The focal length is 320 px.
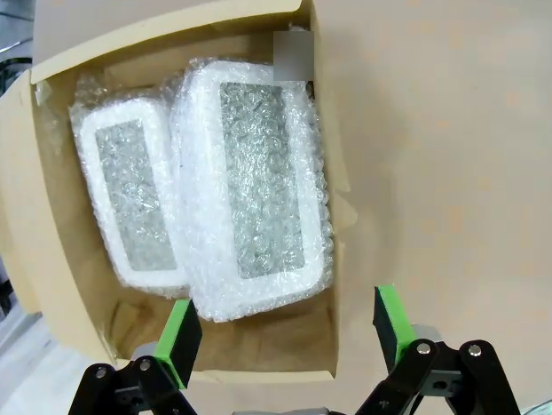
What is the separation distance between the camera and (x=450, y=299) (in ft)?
0.888

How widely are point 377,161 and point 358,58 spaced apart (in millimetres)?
80

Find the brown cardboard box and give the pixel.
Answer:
[47,259]

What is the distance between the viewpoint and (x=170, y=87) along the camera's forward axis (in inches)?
7.74

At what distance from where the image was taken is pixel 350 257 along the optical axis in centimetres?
26.7

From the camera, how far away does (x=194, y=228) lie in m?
0.169

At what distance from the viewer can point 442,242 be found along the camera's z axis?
254 millimetres

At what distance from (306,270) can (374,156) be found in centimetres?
11.1

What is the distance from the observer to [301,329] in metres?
0.258

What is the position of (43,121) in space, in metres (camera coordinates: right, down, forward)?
(-0.160, -0.059, 0.175)

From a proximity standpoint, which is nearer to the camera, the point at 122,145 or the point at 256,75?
the point at 256,75

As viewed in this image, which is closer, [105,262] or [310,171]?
[310,171]

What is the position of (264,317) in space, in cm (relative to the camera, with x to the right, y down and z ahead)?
(-1.0, 10.1, 28.5)

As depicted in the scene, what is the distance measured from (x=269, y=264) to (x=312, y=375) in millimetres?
93

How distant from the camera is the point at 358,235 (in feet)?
0.852

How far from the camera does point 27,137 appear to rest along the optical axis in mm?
172

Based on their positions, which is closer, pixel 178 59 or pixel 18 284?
pixel 178 59

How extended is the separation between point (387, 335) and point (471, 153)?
0.188 m
